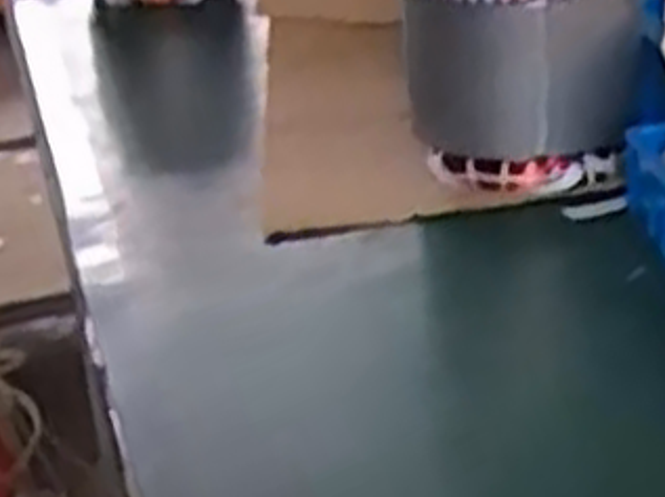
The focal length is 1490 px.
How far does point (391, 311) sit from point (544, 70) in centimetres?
20.4

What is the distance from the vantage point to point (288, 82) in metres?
1.287

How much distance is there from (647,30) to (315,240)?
274mm

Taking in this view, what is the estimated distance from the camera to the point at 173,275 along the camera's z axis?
3.067 feet

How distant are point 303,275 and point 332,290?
0.95 inches

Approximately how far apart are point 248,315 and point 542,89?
25.4 centimetres

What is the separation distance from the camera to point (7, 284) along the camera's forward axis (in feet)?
8.244

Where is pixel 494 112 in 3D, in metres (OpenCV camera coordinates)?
(0.109, -0.091, 1.001)

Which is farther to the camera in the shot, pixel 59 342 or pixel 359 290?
pixel 59 342

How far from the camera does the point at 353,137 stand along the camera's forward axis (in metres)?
1.110

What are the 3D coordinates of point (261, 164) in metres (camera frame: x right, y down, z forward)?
(-0.053, -0.063, 1.121)

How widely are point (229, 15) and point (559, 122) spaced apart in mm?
543

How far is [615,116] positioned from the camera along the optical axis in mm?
1029

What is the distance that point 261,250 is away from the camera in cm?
95.1

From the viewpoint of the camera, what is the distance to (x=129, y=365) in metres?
0.851

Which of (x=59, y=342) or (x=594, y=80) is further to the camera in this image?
(x=59, y=342)

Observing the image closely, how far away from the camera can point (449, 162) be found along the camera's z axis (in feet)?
3.360

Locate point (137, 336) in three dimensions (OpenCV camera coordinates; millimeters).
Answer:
(-114, 52, 876)

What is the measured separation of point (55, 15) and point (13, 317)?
29.20 inches

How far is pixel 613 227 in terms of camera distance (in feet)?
3.126
